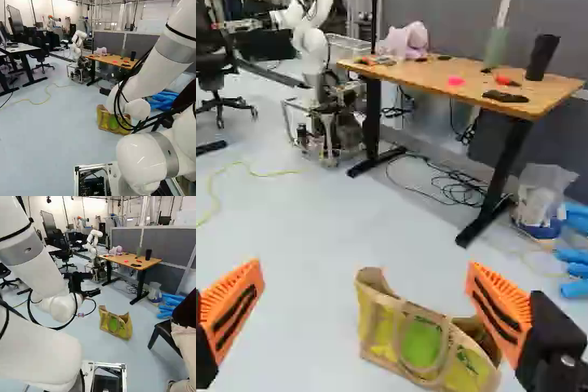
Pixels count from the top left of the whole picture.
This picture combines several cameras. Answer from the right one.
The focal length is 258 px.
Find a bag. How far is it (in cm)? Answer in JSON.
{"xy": [386, 336], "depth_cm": 86.3}
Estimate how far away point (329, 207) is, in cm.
155.9
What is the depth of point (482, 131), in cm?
157.4
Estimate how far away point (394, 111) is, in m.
1.557
